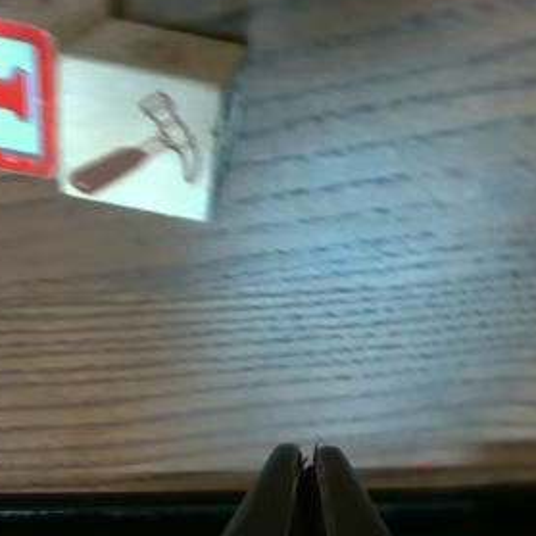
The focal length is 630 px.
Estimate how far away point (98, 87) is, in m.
0.113
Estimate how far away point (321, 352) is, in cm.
18.2
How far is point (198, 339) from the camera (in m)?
0.183
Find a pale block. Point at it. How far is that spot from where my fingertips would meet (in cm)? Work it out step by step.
Where the fingertips would meet: pixel (302, 480), depth ≈ 9.5 cm
Pale block: pixel (145, 73), depth ≈ 11.3 cm
Forward = object depth − fingertip depth = 11.3 − 9.5 = 1.8 cm
Right of the fingertips ≈ -2.8 cm
Down from the fingertips ≈ -6.7 cm
Straight-line distance = √(forward² + right² + down²) = √(1.8² + (-2.8)² + (-6.7)²) = 7.5 cm
